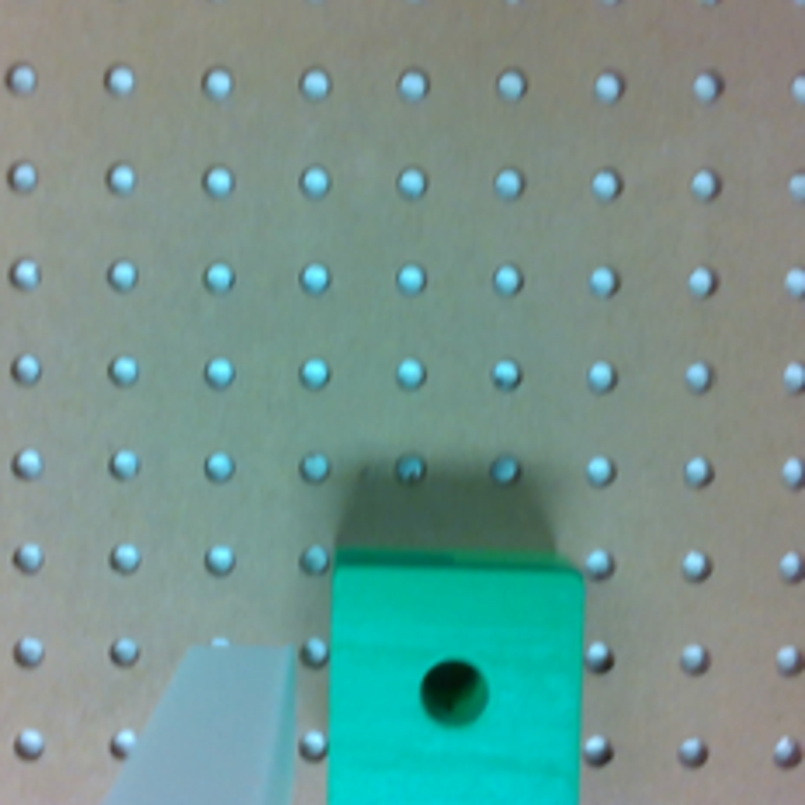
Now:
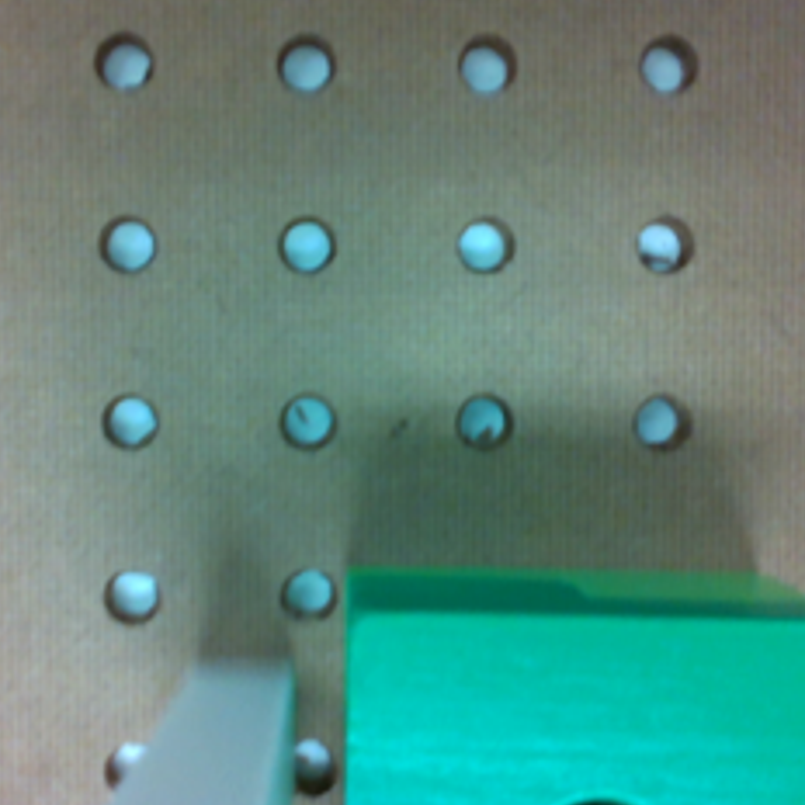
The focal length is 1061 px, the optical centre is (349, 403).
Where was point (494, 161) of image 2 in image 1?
[416, 329]
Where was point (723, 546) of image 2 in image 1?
[539, 536]
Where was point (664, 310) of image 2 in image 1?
[507, 409]
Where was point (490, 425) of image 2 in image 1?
[414, 469]
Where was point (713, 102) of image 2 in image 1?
[533, 298]
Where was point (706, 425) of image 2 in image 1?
[530, 471]
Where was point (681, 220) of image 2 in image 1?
[516, 361]
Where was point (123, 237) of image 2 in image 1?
[216, 368]
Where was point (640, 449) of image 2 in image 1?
[494, 484]
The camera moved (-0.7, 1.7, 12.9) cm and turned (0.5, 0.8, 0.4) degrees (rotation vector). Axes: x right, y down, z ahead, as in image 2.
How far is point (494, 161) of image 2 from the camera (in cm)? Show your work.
Same point in image 1: (416, 329)
Lens distortion: small
Corrected for the turn = (416, 329) rotated by (-0.5, -0.8, -0.4) degrees = (401, 338)
Disparity in y = 338 - 161 = 177 px
Pixels from centre = 338 - 403 = -65 px
Depth = (focal length × move down - pixels from centre × move ahead) / disparity = (1061 × 1.7 - (-65) × 12.9) / 177 = (1803.7 - (-838.5)) / 177 = 2642.2 / 177 = 14.9 cm
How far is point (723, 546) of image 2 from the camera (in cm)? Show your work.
Same point in image 1: (539, 536)
Lens distortion: small
Corrected for the turn = (539, 536) rotated by (-0.5, -0.8, -0.4) degrees = (525, 544)
Disparity in x = 525 - 723 = -198 px
Pixels from centre = 525 - 349 = 176 px
Depth = (focal length × move right - pixels from centre × move ahead) / disparity = (1061 × (-0.7) - 176 × 12.9) / (-198) = (-742.7 - 2270.4) / (-198) = -3013.1 / (-198) = 15.2 cm
